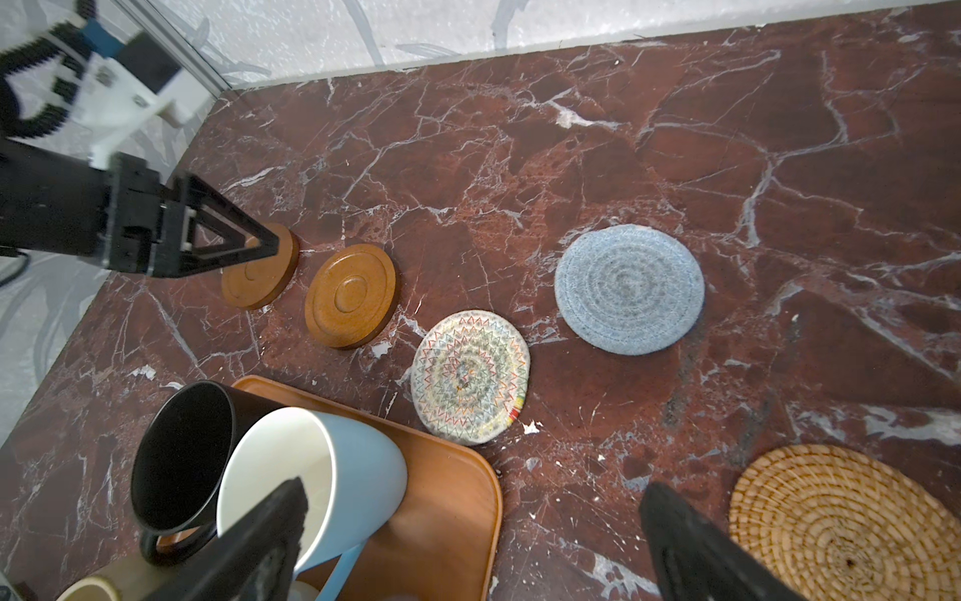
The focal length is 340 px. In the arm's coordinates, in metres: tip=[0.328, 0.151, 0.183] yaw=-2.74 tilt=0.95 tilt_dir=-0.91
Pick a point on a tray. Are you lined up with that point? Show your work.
Tray: pixel (428, 556)
Spot straight below the gripper: (545, 479)
Gap right in the picture ≈ -0.088 m
Gap up in the picture ≈ -0.047 m
Picture right, in the arm's axes = (cos(yaw), sin(yaw)) = (cos(-2.74), sin(-2.74)) = (-0.920, -0.391)
Picture up, in the arm's axes = (-sin(yaw), cos(yaw)) = (0.391, -0.920)
Move = gap right · picture right + gap up · picture up = -0.088 · (-0.920, -0.391) + (-0.047) · (0.391, -0.920) = (0.063, 0.078) m
Target = tip + move = (0.328, 0.151) + (0.063, 0.078) = (0.391, 0.229) m
Distance to move = √(0.063² + 0.078²) = 0.100 m
Lined up (within 0.02 m)? 0.100 ≥ 0.02, so no
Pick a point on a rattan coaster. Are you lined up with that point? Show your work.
Rattan coaster: pixel (836, 520)
Spot straight below the gripper: (545, 479)
Gap right in the picture ≈ 0.159 m
Gap up in the picture ≈ -0.020 m
Picture right, in the arm's axes = (cos(yaw), sin(yaw)) = (cos(-2.74), sin(-2.74)) = (-0.920, -0.391)
Picture up, in the arm's axes = (-sin(yaw), cos(yaw)) = (0.391, -0.920)
Move = gap right · picture right + gap up · picture up = 0.159 · (-0.920, -0.391) + (-0.020) · (0.391, -0.920) = (-0.154, -0.044) m
Target = tip + move = (0.328, 0.151) + (-0.154, -0.044) = (0.174, 0.107) m
Distance to move = √((-0.154)² + (-0.044)²) = 0.160 m
Lined up (within 0.02 m)? 0.160 ≥ 0.02, so no
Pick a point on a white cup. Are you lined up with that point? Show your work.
White cup: pixel (335, 460)
Spot straight below the gripper: (545, 479)
Gap right in the picture ≈ -0.097 m
Gap up in the picture ≈ 0.011 m
Picture right, in the arm's axes = (cos(yaw), sin(yaw)) = (cos(-2.74), sin(-2.74)) = (-0.920, -0.391)
Picture up, in the arm's axes = (-sin(yaw), cos(yaw)) = (0.391, -0.920)
Move = gap right · picture right + gap up · picture up = -0.097 · (-0.920, -0.391) + 0.011 · (0.391, -0.920) = (0.094, 0.028) m
Target = tip + move = (0.328, 0.151) + (0.094, 0.028) = (0.422, 0.179) m
Distance to move = √(0.094² + 0.028²) = 0.098 m
Lined up (within 0.02 m)? 0.098 ≥ 0.02, so no
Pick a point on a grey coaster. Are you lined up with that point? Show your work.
Grey coaster: pixel (628, 280)
Spot straight below the gripper: (545, 479)
Gap right in the picture ≈ 0.080 m
Gap up in the picture ≈ 0.133 m
Picture right, in the arm's axes = (cos(yaw), sin(yaw)) = (cos(-2.74), sin(-2.74)) = (-0.920, -0.391)
Picture up, in the arm's axes = (-sin(yaw), cos(yaw)) = (0.391, -0.920)
Move = gap right · picture right + gap up · picture up = 0.080 · (-0.920, -0.391) + 0.133 · (0.391, -0.920) = (-0.022, -0.154) m
Target = tip + move = (0.328, 0.151) + (-0.022, -0.154) = (0.306, -0.003) m
Distance to move = √((-0.022)² + (-0.154)²) = 0.156 m
Lined up (within 0.02 m)? 0.156 ≥ 0.02, so no
